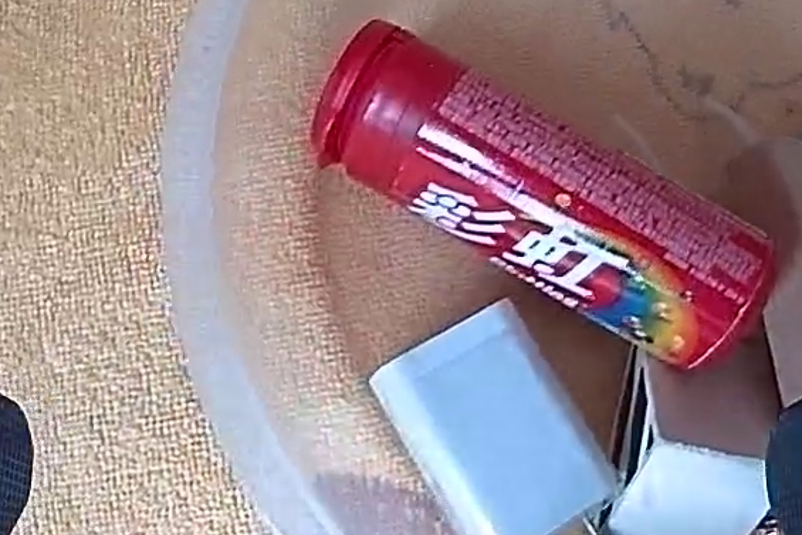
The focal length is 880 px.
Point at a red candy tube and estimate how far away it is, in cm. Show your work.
Pixel: (554, 209)
Edge pixels: (330, 78), (758, 322)
Size in pixels = sqrt((758 - 330)**2 + (322 - 78)**2) = 493 px
Actual size ~ 9.0 cm
Distance from the camera = focal length * actual size / size in pixels = 880 * 9.0 / 493 = 16.1 cm
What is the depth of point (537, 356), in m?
0.156
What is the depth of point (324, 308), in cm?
17.6
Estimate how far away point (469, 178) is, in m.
0.155
